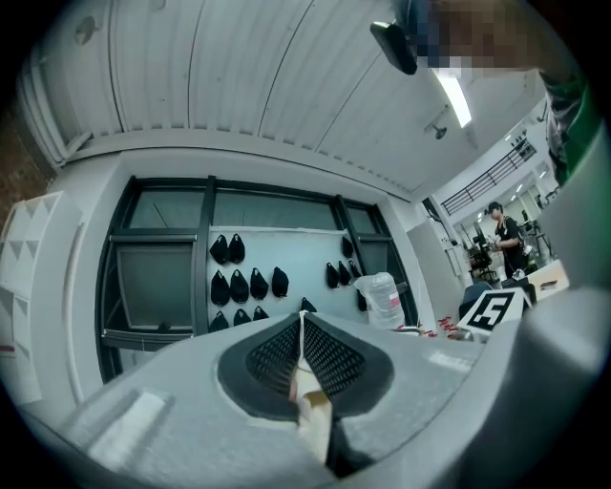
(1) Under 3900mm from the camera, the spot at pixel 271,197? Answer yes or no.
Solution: Yes
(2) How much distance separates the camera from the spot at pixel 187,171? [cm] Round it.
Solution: Around 120cm.
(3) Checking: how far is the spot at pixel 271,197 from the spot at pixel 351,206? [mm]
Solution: Approximately 1383mm.
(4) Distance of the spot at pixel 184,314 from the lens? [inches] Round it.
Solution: Somewhere near 37in.
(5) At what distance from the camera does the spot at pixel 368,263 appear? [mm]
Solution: It's roughly 1871mm from the lens.
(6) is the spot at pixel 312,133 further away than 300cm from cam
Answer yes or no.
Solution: No
